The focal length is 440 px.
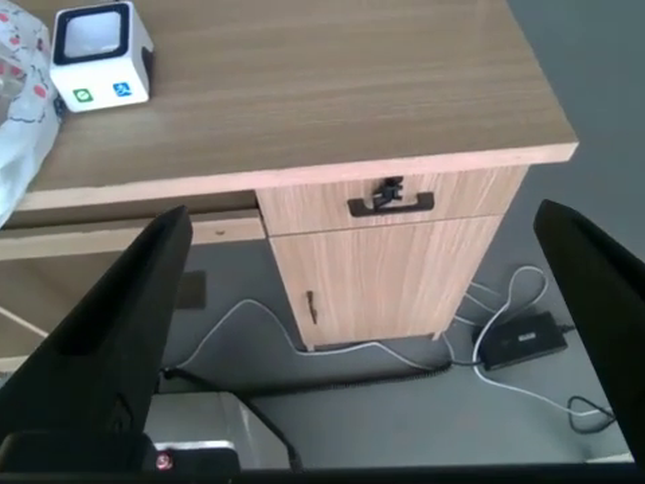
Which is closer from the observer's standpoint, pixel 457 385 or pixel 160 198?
pixel 160 198

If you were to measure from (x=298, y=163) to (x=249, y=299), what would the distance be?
0.677 metres

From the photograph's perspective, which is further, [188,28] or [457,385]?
[457,385]

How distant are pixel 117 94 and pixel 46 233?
192 mm

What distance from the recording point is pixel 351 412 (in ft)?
3.484

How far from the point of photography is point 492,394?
1084 mm

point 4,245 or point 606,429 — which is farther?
point 606,429

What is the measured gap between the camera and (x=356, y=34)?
0.591 metres

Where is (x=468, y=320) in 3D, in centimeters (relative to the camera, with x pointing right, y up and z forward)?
(39.3, -21.2, 116.9)

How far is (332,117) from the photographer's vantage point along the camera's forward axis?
0.511m

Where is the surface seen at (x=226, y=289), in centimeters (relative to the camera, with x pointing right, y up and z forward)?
(-24.1, -12.0, 110.5)

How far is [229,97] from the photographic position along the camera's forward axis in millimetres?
536

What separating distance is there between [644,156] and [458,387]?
0.973 meters

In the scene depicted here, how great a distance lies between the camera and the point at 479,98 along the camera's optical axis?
516 millimetres

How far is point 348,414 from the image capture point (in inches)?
41.69

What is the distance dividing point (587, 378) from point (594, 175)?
621 mm

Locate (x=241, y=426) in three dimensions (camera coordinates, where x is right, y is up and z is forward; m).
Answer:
(-0.151, -0.345, 0.815)

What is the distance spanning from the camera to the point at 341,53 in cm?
57.2

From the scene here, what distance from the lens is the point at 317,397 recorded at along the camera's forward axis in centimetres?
105.6

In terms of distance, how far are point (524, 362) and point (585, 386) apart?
0.153 metres

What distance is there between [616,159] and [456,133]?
1.178m
